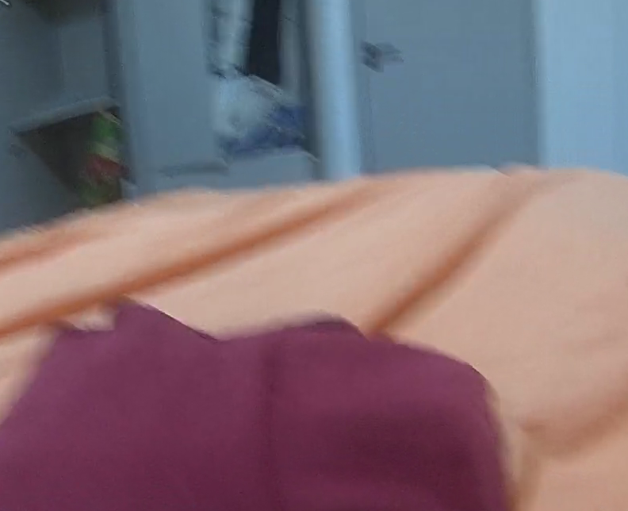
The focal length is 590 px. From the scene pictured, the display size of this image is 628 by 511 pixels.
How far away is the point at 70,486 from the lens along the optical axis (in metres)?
0.231

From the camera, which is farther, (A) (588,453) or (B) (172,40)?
(B) (172,40)

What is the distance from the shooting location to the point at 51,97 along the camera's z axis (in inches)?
135.18

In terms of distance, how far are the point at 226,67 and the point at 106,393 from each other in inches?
112.55

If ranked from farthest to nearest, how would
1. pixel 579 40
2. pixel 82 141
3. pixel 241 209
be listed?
pixel 82 141
pixel 579 40
pixel 241 209

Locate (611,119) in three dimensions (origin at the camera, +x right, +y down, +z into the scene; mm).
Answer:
(1449, -748, 2670)

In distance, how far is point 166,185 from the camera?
2996 millimetres

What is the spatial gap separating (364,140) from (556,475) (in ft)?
9.094

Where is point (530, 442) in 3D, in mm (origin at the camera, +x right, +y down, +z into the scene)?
(99, 84, 247)

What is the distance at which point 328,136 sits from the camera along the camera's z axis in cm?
291.7

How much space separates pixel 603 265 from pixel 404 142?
2531 mm

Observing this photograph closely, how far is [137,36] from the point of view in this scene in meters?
2.798

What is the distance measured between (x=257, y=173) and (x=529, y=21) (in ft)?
5.063

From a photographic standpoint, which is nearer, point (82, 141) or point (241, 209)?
point (241, 209)

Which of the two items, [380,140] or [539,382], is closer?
[539,382]

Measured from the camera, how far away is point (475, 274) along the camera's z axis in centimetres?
48.6

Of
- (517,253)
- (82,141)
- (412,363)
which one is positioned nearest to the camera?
(412,363)

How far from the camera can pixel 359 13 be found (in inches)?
107.51

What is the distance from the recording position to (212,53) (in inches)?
112.93

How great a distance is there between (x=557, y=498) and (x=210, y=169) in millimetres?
2872

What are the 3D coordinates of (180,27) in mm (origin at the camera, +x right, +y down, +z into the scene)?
(-689, -1157, 2773)

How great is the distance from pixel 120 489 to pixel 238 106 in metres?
2.865

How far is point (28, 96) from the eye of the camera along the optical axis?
3.197 metres
